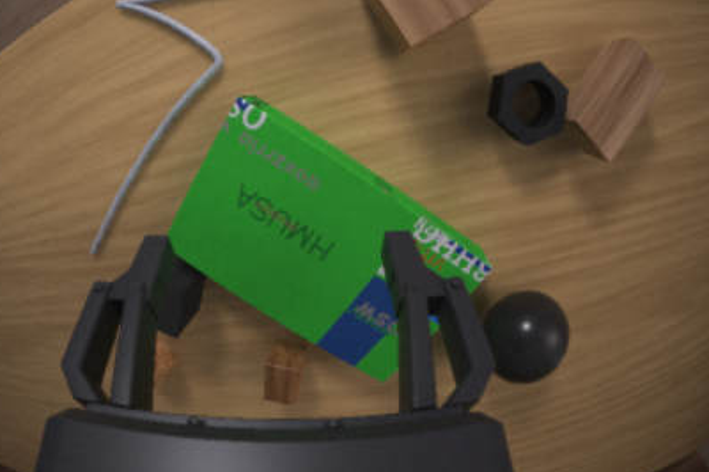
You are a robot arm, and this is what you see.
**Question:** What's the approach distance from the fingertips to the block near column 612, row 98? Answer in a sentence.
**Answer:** The block near column 612, row 98 lies ahead of the gripper tips, along the gripper axis, by 0.043 meters.

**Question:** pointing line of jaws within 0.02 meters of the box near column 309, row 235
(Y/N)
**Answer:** N.

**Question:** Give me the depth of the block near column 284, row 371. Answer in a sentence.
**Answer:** Measured from the camera, the block near column 284, row 371 is 0.230 meters away.

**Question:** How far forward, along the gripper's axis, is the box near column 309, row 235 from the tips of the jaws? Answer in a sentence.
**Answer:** The box near column 309, row 235 lies ahead of the gripper tips, along the gripper axis, by 0.035 meters.

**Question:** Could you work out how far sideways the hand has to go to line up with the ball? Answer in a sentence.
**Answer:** To be in line with the ball, the fingertips should slide 0.129 meters right.

